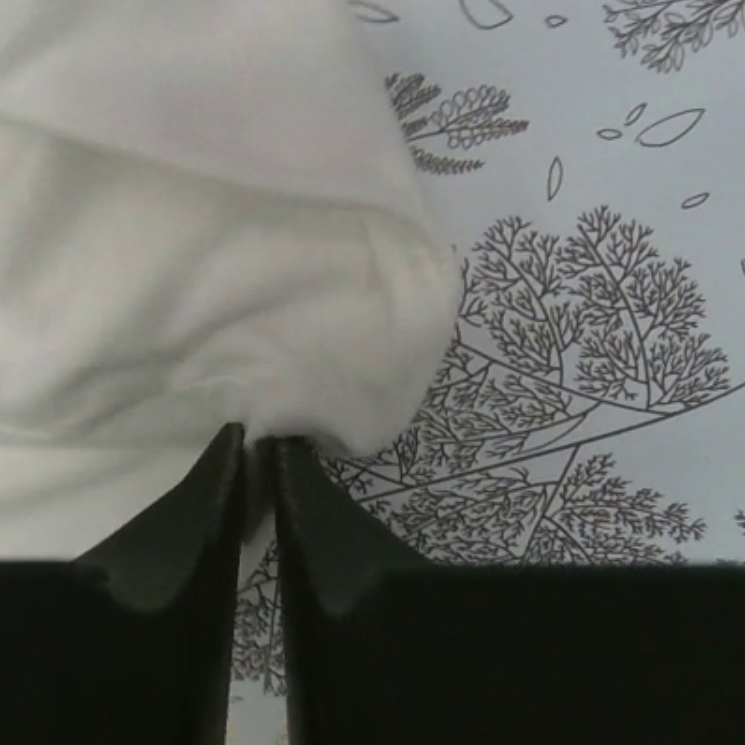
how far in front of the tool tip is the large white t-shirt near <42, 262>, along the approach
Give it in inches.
0.9

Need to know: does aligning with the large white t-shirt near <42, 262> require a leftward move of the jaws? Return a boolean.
true

